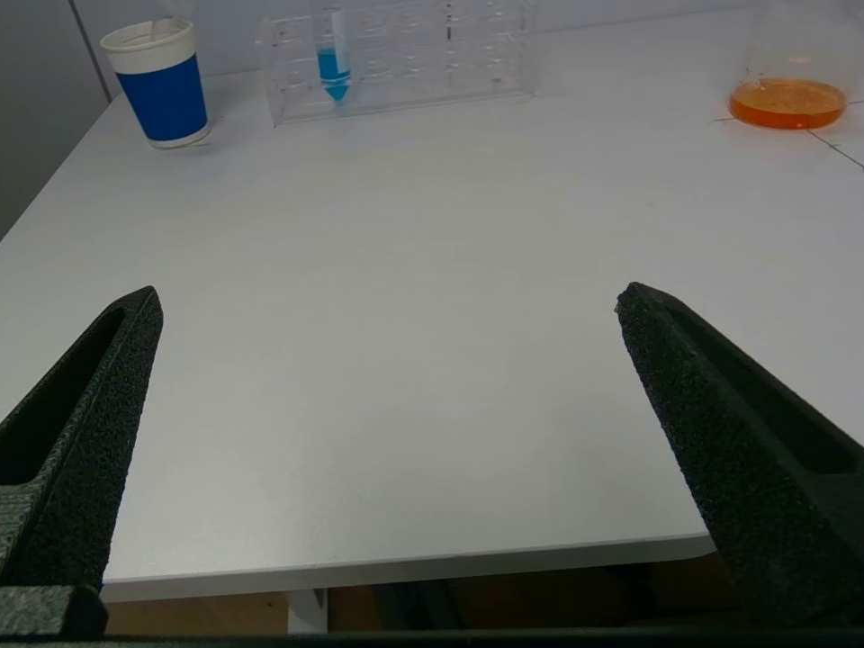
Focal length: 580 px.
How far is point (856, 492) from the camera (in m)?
0.070
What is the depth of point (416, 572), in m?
0.219
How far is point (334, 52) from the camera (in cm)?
50.2
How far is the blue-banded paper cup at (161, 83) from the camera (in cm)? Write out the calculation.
True span ~ 6.6 cm
Endpoints: (121, 90), (200, 77)
Span in the image = sqrt((200 - 121)**2 + (90 - 77)**2) = 80 px
Depth = focal length * true span / span in the image = 580 * 6.6 / 80 = 47.9 cm
